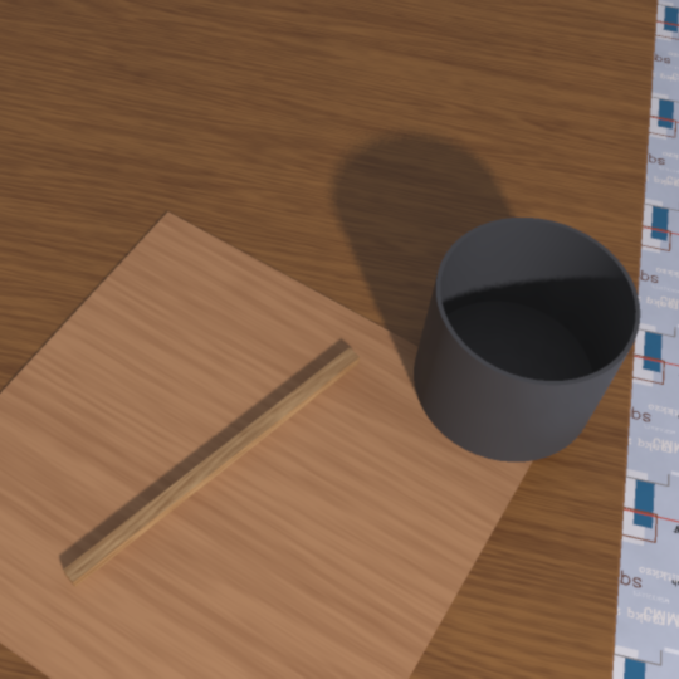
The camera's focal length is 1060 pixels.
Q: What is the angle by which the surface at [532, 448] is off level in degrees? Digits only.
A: 90
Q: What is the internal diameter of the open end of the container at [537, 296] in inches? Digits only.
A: 3.9
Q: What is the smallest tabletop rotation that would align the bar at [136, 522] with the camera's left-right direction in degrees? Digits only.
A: 44
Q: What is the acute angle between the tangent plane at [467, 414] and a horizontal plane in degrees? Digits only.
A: 90
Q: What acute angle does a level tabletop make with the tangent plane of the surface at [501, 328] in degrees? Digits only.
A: 0
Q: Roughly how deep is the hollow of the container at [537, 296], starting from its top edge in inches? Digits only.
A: 2.9
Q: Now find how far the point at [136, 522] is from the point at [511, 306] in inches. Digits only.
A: 9.9
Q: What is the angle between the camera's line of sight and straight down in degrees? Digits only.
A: 33
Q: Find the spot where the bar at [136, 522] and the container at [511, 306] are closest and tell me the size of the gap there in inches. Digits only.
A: 1.3
